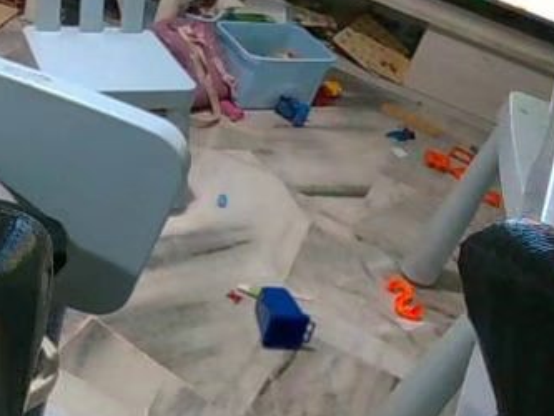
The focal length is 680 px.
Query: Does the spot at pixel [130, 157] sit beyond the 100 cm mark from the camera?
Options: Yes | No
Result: No
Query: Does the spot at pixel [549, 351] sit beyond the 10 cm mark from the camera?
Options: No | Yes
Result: No
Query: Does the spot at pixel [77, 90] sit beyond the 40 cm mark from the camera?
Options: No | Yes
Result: Yes
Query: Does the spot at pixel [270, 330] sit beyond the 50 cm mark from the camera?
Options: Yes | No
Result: Yes
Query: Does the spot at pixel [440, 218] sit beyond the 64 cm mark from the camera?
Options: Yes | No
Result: Yes
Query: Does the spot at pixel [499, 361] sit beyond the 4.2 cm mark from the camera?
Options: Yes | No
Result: Yes
